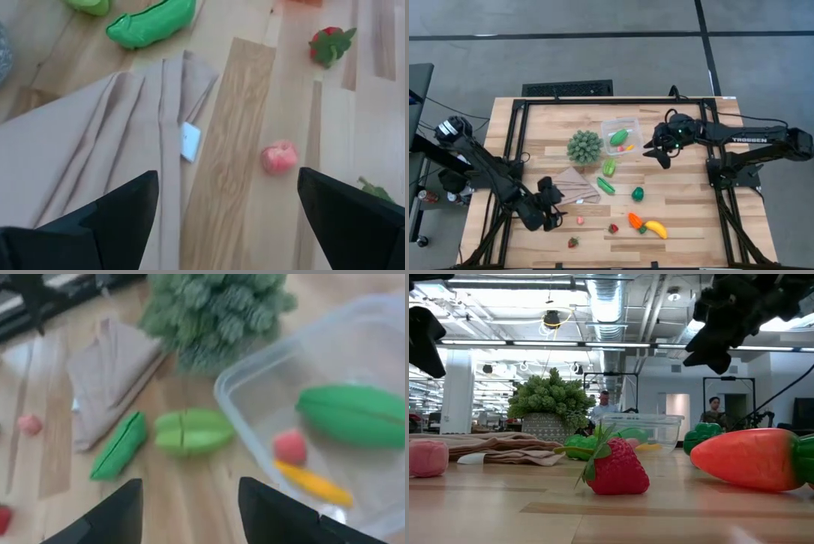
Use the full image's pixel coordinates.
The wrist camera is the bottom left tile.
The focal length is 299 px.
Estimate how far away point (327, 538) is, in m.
0.062
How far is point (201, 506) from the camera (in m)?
0.283
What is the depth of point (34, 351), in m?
0.555
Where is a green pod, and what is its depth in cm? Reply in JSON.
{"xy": [358, 416], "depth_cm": 22.7}
